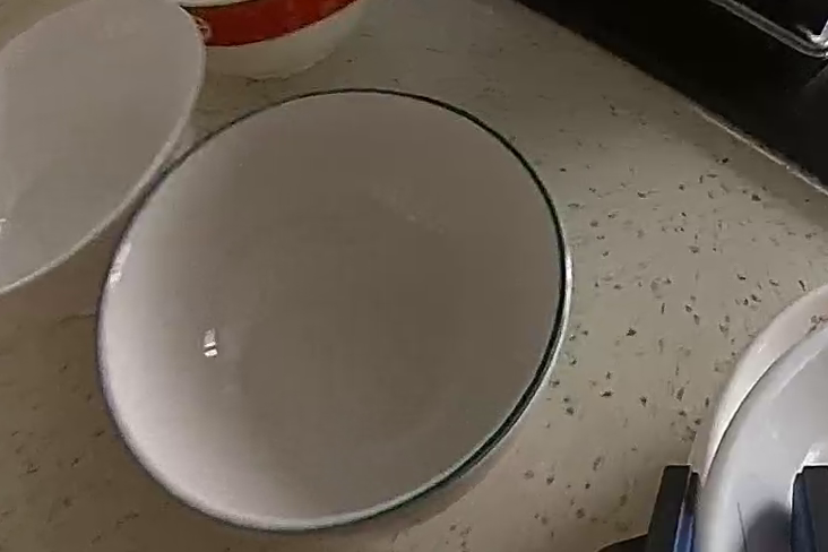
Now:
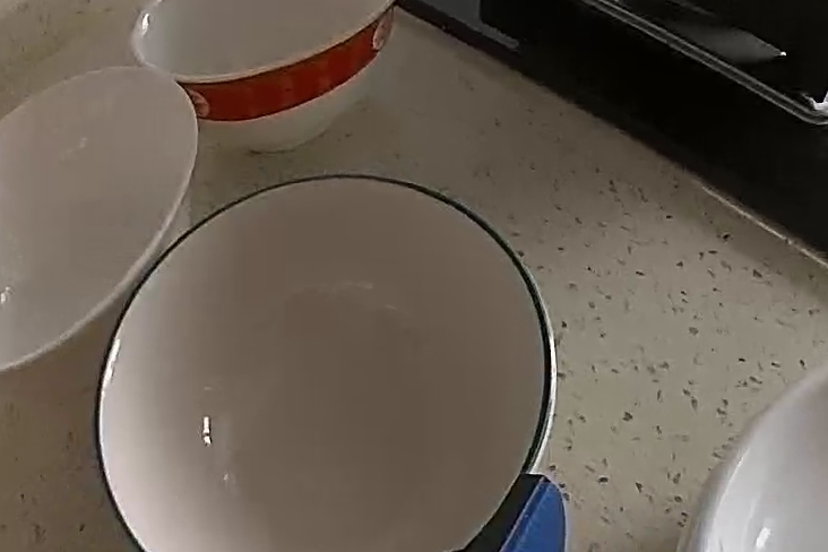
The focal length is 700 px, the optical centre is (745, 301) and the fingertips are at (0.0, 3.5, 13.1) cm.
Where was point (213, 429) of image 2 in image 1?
[218, 343]
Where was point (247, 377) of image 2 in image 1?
[256, 290]
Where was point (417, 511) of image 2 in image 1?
[431, 416]
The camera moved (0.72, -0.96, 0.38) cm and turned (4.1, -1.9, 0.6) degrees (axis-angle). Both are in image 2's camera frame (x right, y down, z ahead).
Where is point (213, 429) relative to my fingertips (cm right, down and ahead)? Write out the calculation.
Match in image 1: (218, 343)
Lens distortion: too large to triangulate
Depth by eye ≈ 14.0 cm
Right of the camera ≈ -13.8 cm
Down from the camera ≈ 3.3 cm
Offset = (right, down, depth) − fingertips = (-13.8, 3.3, 14.0) − (0.0, 3.5, 13.1) = (-13.8, -0.2, 0.9) cm
If I closed now, would that point be between the fingertips? no
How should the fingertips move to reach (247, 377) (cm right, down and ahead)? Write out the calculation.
Match in image 1: (256, 290)
Lens distortion: too large to triangulate
Depth by eye ≈ 15.1 cm
Right of the camera ≈ -13.3 cm
Down from the camera ≈ 2.0 cm
Offset = (right, down, depth) − fingertips = (-13.3, 2.0, 15.1) − (0.0, 3.5, 13.1) = (-13.3, -1.5, 2.0) cm
If I closed now, would that point be between the fingertips? no
